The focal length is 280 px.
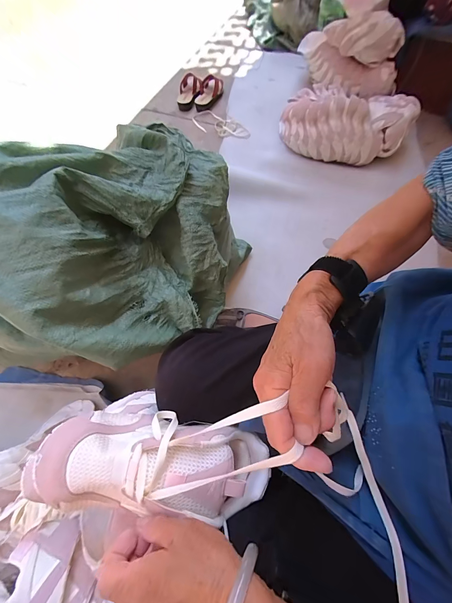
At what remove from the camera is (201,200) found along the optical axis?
22.12 inches

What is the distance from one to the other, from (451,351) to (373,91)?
1.412 meters

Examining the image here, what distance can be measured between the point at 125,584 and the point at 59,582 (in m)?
0.268

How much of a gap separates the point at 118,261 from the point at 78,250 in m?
0.095

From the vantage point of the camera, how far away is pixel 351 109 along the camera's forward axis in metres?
0.946

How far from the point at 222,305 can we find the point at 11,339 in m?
0.382

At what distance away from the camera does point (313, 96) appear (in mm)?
1058

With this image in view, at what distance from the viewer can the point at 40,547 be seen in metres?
0.387

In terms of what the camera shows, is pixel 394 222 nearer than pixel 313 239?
Yes

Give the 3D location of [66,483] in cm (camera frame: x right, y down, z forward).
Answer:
(-15.0, 17.1, 25.8)

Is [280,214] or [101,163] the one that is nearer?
[101,163]

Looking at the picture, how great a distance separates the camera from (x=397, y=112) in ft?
3.265

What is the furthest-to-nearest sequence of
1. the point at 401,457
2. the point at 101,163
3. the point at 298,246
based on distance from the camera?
the point at 298,246 > the point at 101,163 > the point at 401,457

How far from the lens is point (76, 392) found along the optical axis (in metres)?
0.694

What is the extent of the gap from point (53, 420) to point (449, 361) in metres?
0.767

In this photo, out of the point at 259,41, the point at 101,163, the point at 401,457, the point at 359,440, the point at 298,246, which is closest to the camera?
the point at 401,457

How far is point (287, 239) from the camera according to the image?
91.4 centimetres

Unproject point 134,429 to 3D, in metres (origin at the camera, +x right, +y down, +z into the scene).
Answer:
(-0.107, 0.149, 0.320)

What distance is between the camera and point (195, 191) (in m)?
0.555

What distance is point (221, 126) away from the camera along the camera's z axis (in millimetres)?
1220

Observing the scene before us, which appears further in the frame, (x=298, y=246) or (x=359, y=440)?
(x=298, y=246)

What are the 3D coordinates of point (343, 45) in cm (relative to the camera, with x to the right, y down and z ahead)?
(48.0, -104.9, 112.8)

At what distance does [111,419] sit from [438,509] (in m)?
0.329
